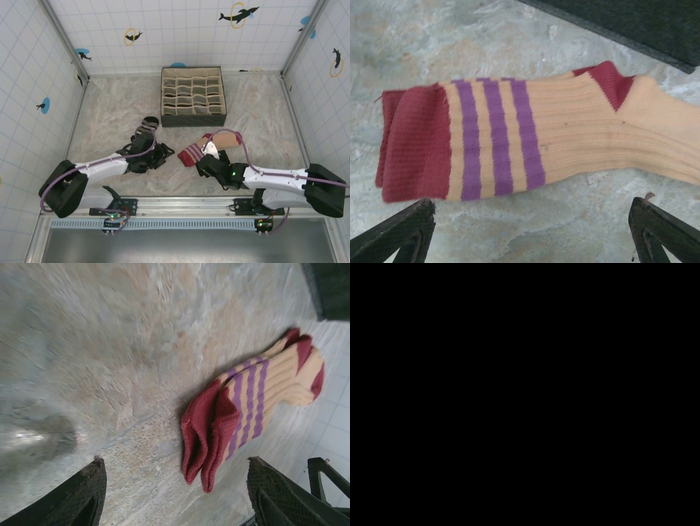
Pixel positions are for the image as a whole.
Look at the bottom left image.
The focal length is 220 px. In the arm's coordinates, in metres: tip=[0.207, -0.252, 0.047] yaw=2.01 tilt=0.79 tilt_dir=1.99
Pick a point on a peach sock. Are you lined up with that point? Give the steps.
Peach sock: at (246, 411)
Spot straight below the gripper: (126, 430)
Error right in the picture ~ 0.114 m
Error up in the picture ~ -0.033 m, after correcting for the viewing angle (in raw pixels, the point is above the landing spot)
Picture right, in the arm's axes = (cos(yaw), sin(yaw)) = (cos(2.01), sin(2.01)) = (-0.425, 0.905)
Picture up, in the arm's axes = (-sin(yaw), cos(yaw)) = (-0.905, -0.425)
Move = error right * picture right + error up * picture up = 0.114 * (-0.425, 0.905) + (-0.033) * (-0.905, -0.425) = (-0.019, 0.117) m
Goal = tip + move = (0.207, -0.252) + (-0.019, 0.117) = (0.188, -0.135) m
Distance to move = sqrt((-0.019)**2 + 0.117**2) = 0.119 m
Lined up (within 0.02 m)? 0.119 >= 0.02, so no
